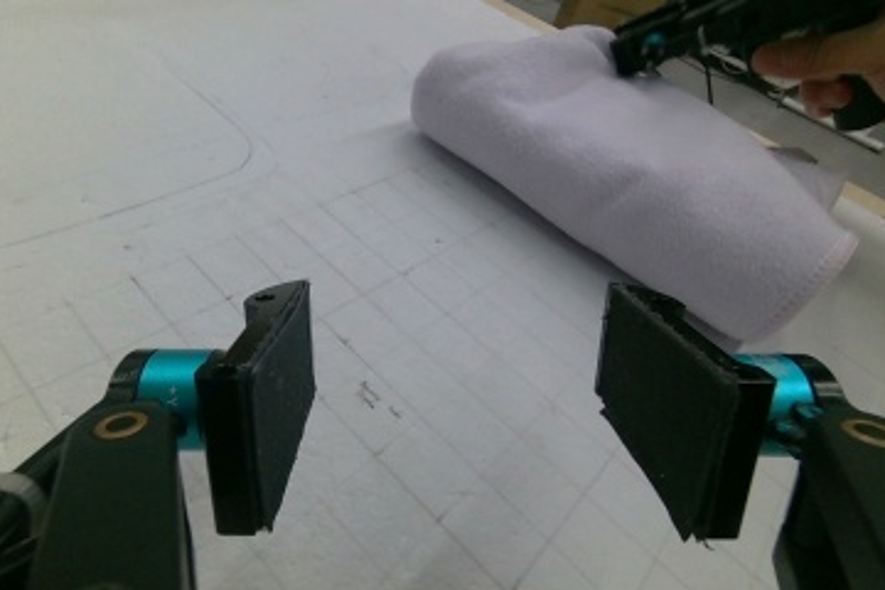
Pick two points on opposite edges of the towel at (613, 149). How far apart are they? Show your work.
Actual size ~ 17.7 cm
Opposite edges: (453, 47), (824, 284)
Size in the image = sqrt((824 - 453)**2 + (284 - 47)**2) = 440 px
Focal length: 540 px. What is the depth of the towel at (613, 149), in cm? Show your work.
Depth = focal length * actual size / size in the image = 540 * 17.7 / 440 = 21.7 cm
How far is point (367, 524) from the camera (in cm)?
13.5
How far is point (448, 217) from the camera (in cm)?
23.7
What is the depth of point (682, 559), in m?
0.149
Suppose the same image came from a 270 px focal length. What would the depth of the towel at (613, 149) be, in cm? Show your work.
Depth = focal length * actual size / size in the image = 270 * 17.7 / 440 = 10.9 cm
